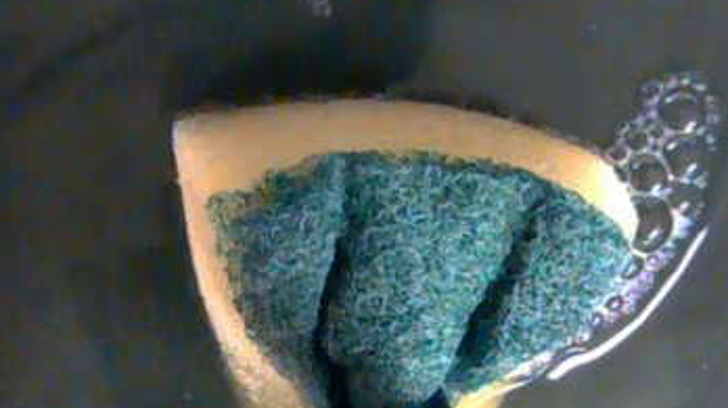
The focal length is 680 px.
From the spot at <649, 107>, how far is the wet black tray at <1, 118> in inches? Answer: 3.6 inches
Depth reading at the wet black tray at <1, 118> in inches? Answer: 3.7 inches
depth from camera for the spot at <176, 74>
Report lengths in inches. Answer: 3.6 inches
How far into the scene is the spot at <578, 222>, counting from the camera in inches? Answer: 3.4 inches
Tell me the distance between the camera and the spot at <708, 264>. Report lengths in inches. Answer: 4.0 inches
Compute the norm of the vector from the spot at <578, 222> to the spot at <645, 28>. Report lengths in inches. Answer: 1.2 inches
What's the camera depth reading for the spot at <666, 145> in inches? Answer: 3.8 inches
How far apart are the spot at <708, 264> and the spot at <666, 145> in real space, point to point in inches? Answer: 0.8 inches
